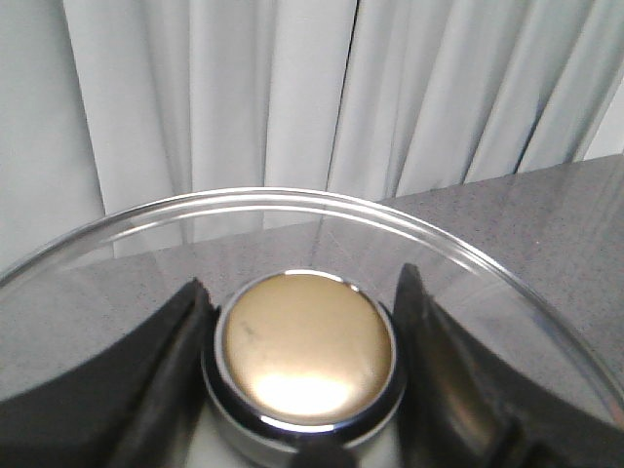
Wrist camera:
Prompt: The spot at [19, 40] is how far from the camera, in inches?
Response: 15.9 inches

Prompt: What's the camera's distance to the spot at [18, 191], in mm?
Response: 474 millimetres

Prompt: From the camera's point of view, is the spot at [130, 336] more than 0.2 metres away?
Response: nope

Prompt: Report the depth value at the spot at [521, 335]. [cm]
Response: 17.0 centimetres

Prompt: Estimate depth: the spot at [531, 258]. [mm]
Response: 642 millimetres

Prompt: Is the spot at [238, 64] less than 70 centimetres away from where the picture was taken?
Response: yep

